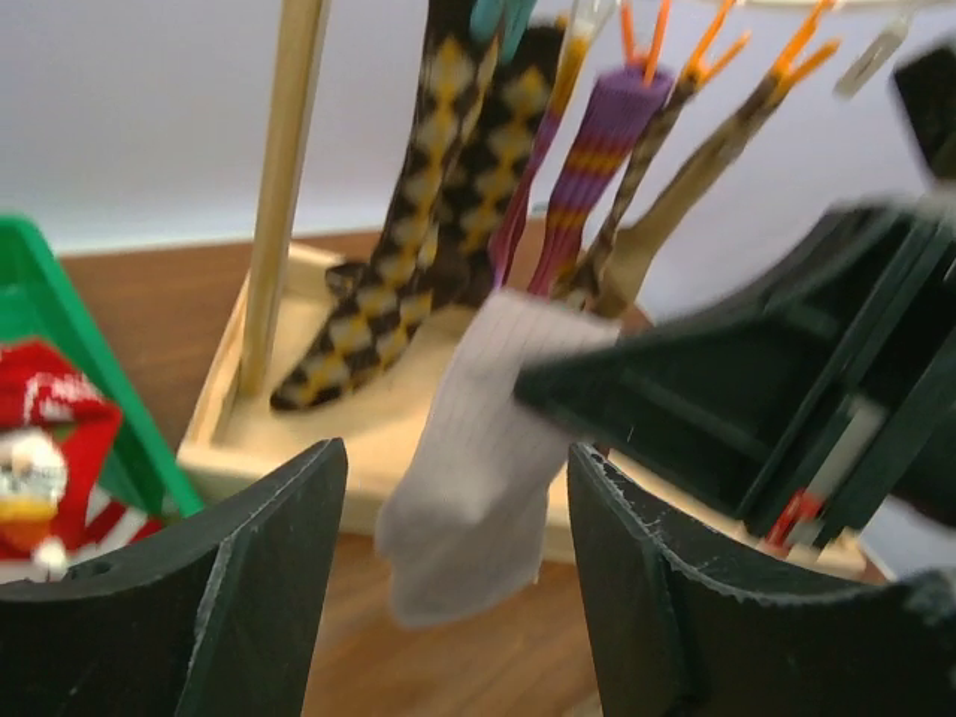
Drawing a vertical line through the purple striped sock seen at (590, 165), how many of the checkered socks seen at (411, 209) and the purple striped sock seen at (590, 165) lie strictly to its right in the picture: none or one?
none
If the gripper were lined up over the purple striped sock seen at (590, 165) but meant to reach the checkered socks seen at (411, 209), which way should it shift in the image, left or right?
left
